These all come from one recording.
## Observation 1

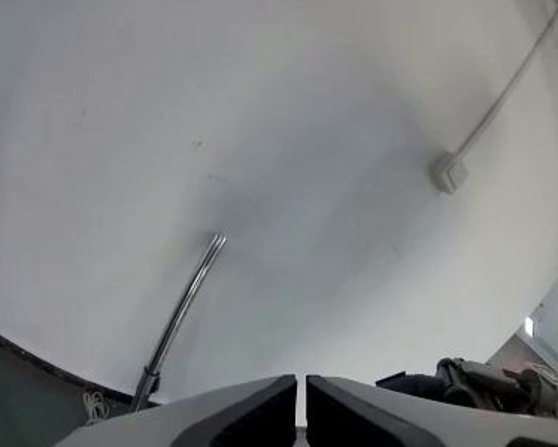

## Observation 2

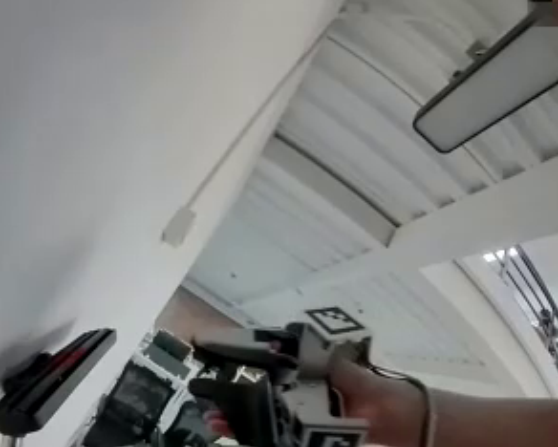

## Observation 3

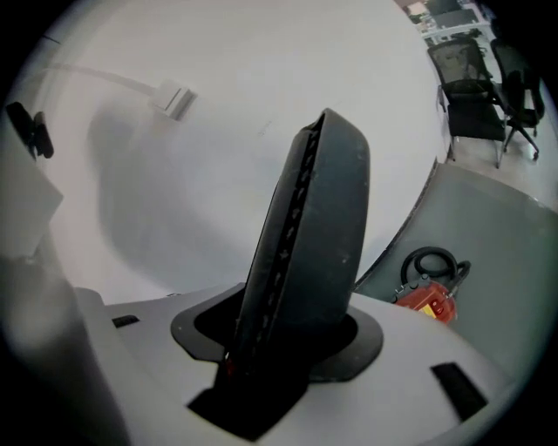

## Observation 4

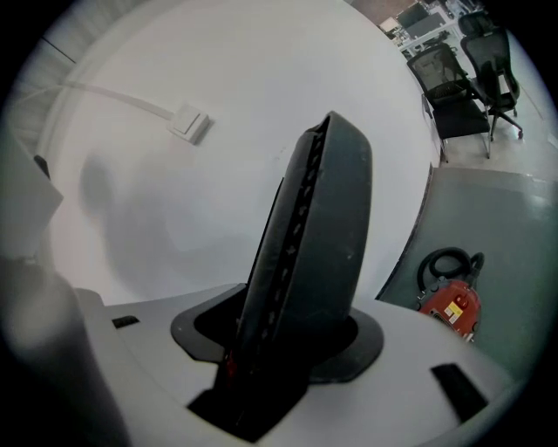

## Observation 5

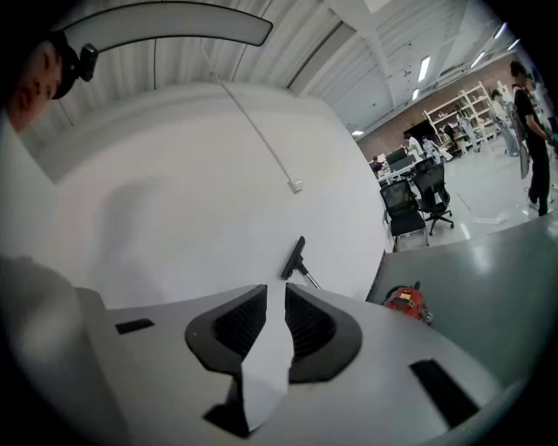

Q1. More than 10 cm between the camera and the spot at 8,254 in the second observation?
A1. yes

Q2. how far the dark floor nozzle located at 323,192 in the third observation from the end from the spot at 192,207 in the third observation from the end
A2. The direct distance between the dark floor nozzle located at 323,192 in the third observation from the end and the spot at 192,207 in the third observation from the end works out to 41.6 cm.

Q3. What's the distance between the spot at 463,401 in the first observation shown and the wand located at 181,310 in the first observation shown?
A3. As the crow flies, the spot at 463,401 in the first observation shown to the wand located at 181,310 in the first observation shown is 50.1 cm.

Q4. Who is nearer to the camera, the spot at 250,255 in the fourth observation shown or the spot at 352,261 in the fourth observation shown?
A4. Of the spot at 352,261 in the fourth observation shown and the spot at 250,255 in the fourth observation shown, the one nearer the lens is the spot at 352,261 in the fourth observation shown.

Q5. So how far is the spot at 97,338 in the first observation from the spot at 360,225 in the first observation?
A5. The real-world distance between the spot at 97,338 in the first observation and the spot at 360,225 in the first observation is approximately 84.3 cm.

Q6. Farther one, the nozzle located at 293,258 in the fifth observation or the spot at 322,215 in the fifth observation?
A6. Of the nozzle located at 293,258 in the fifth observation and the spot at 322,215 in the fifth observation, the more remote from the camera is the spot at 322,215 in the fifth observation.

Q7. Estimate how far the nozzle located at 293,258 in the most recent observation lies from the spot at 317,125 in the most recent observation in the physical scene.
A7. The straight-line distance between the spot at 317,125 in the most recent observation and the nozzle located at 293,258 in the most recent observation is 163.7 cm.

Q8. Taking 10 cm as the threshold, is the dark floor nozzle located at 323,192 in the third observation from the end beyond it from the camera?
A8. no

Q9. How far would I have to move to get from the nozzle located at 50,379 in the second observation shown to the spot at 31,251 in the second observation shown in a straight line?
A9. Measured point to point, the nozzle located at 50,379 in the second observation shown and the spot at 31,251 in the second observation shown are 15.4 cm apart.

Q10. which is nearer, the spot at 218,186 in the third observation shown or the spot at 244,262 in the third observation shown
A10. Looking at the spot at 218,186 in the third observation shown and the spot at 244,262 in the third observation shown, what sits nearer the lens is the spot at 218,186 in the third observation shown.

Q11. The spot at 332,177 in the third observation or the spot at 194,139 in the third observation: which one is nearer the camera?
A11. In the depth comparison of the spot at 332,177 in the third observation and the spot at 194,139 in the third observation, the closer one is the spot at 332,177 in the third observation.

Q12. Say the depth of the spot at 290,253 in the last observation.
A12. Looking through the camera, the spot at 290,253 in the last observation is about 77.2 cm away.

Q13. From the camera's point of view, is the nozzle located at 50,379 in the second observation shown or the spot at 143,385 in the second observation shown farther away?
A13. In terms of distance to the camera, between the spot at 143,385 in the second observation shown and the nozzle located at 50,379 in the second observation shown the larger belongs to the spot at 143,385 in the second observation shown.

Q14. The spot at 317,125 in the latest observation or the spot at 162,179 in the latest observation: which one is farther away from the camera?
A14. Of the spot at 317,125 in the latest observation and the spot at 162,179 in the latest observation, the camera is farther from the spot at 317,125 in the latest observation.

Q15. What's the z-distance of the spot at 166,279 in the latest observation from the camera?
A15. The spot at 166,279 in the latest observation has a depth from the camera of 43.5 cm.

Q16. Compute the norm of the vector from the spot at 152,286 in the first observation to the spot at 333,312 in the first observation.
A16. Going straight from the spot at 152,286 in the first observation to the spot at 333,312 in the first observation covers 52.9 cm.

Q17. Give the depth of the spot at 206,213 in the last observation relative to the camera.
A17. The distance between the lens and the spot at 206,213 in the last observation is 59.4 cm.

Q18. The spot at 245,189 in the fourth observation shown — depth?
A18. The distance from the camera to the spot at 245,189 in the fourth observation shown is 37.4 cm.

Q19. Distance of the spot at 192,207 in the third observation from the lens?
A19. From where the picture was taken, the spot at 192,207 in the third observation is about 36.2 cm away.

